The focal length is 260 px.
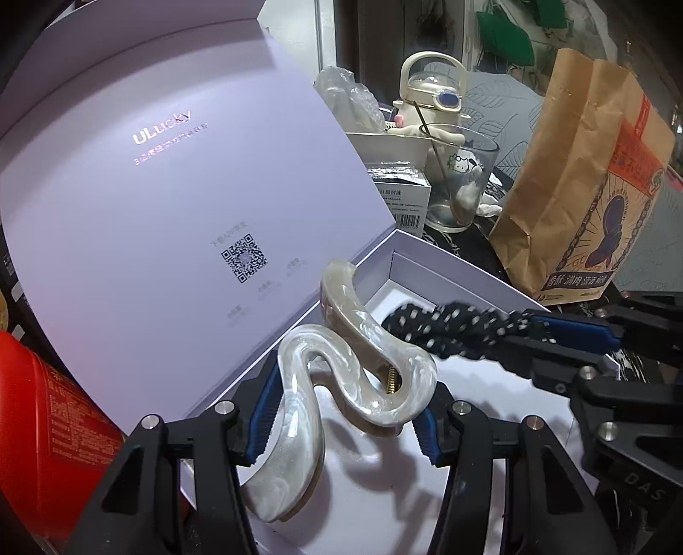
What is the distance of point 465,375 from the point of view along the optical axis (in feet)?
0.564

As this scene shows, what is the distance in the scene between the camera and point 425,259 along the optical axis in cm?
19.2

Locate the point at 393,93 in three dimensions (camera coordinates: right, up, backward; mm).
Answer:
(608, 2246, -2349)

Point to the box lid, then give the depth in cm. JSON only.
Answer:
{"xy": [171, 192], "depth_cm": 10.1}

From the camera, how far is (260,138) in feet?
0.419

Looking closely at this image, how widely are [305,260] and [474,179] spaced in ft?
0.654

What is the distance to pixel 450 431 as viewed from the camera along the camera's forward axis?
0.069 m

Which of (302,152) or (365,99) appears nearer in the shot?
(302,152)

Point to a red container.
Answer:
[43,427]

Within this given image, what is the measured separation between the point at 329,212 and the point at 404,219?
0.114 m

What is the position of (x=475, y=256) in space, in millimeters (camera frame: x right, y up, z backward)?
(146, 35, -256)

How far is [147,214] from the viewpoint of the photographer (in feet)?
0.313

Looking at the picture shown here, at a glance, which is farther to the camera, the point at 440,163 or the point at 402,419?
the point at 440,163

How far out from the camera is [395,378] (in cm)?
9.7

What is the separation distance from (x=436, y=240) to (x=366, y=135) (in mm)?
136

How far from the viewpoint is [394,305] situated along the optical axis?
214 mm

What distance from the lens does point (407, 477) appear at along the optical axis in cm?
13.0

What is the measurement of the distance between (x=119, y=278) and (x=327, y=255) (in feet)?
0.378

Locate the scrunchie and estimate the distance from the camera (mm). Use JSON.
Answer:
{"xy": [448, 329], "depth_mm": 115}

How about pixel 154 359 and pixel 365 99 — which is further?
pixel 365 99
